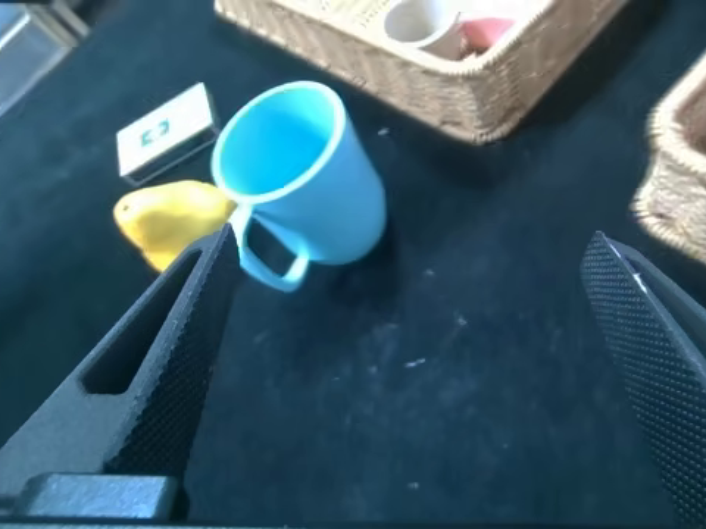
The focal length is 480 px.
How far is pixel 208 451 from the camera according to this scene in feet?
0.988

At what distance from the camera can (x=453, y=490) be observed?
0.239 meters

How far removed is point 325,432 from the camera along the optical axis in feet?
0.912

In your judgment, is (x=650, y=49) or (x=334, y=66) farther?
(x=334, y=66)

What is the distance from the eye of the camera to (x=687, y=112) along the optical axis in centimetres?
21.7

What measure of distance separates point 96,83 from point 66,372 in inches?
14.26

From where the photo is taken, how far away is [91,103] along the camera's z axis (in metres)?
0.553

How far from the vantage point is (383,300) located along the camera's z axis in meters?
0.302

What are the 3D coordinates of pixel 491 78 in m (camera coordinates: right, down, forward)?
(0.083, -0.110, 0.280)

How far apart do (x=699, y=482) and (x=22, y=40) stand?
9.109 feet

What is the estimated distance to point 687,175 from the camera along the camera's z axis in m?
0.206

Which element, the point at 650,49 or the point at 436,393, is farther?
the point at 650,49

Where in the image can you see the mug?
(300, 168)

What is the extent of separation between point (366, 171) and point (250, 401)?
0.162m

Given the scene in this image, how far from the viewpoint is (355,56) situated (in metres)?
0.351

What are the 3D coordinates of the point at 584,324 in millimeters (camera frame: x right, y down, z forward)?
(124, 32, 249)

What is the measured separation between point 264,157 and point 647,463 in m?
0.260

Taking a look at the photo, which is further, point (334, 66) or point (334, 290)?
point (334, 66)
